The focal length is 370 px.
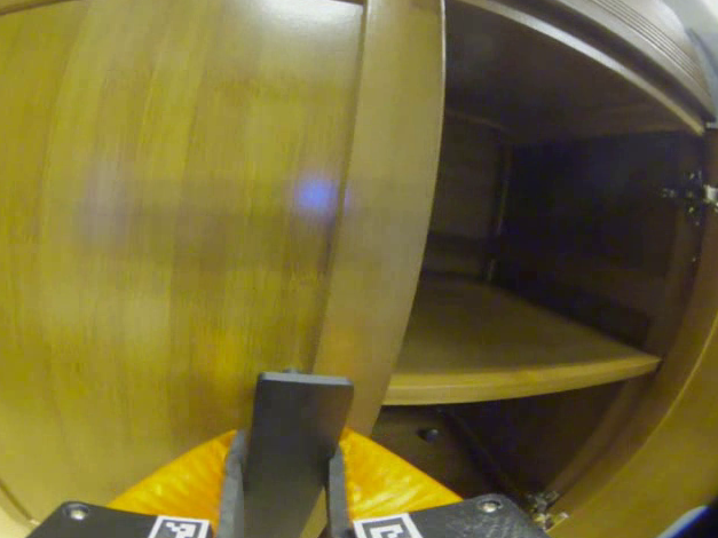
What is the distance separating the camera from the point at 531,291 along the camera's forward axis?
452 millimetres

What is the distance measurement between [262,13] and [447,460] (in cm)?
59.5

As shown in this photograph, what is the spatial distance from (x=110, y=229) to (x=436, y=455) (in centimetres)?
55.3

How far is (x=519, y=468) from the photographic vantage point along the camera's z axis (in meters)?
0.387

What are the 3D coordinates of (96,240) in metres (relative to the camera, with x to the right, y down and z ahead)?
(-0.089, -0.010, 0.102)

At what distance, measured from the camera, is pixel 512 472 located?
397 millimetres

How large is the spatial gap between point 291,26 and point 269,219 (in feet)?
0.262

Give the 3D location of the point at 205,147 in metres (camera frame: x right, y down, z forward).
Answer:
(-0.048, -0.045, 0.104)

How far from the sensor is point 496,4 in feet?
0.520

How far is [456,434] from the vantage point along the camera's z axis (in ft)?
1.769

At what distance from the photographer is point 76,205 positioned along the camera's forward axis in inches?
3.82

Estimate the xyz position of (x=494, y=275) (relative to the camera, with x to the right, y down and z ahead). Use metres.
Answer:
(0.213, 0.014, 0.546)

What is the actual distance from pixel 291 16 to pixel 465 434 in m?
0.625

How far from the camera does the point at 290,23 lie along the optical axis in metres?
0.100

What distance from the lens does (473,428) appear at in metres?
0.522

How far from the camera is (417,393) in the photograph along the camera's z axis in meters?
0.172

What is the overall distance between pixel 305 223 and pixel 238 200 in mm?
23
